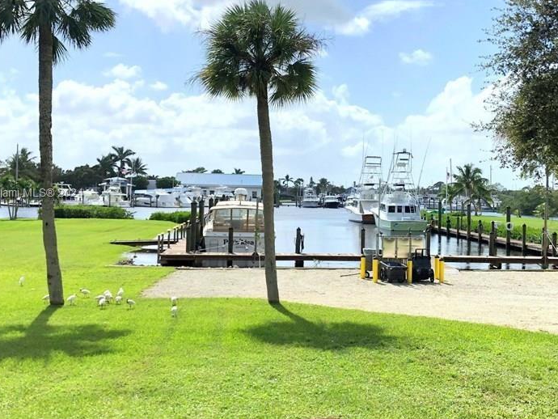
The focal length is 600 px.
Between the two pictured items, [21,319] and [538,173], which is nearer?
[538,173]

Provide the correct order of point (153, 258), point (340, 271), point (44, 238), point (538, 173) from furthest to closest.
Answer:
1. point (153, 258)
2. point (340, 271)
3. point (44, 238)
4. point (538, 173)

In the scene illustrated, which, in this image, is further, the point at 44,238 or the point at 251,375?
the point at 44,238

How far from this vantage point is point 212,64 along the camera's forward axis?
1298 centimetres

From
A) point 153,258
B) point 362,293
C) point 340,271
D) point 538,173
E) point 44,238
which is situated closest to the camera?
point 538,173

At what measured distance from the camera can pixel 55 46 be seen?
13.2 meters

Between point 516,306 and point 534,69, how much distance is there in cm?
916

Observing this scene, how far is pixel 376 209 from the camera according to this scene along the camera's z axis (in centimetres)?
6721

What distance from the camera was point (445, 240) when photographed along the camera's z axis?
54.1m

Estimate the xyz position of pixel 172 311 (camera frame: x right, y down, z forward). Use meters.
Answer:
(-1.91, 1.84, 11.14)

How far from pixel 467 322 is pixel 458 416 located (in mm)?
6112

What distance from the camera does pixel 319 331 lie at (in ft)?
34.0

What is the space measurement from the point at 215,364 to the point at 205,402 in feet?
5.32

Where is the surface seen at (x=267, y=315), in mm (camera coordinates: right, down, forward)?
(-215, 2082, 11883)

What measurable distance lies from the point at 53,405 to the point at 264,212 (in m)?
7.91

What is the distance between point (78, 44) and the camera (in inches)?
519

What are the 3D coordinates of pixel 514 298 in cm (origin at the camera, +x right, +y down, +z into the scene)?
(632, 240, 1568)

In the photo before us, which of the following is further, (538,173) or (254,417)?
(538,173)

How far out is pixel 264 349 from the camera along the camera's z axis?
8.77 metres

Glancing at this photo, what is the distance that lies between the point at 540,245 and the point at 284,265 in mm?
19338

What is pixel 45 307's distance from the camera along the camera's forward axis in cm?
1235

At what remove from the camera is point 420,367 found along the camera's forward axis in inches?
301

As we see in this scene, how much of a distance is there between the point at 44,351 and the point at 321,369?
379 cm
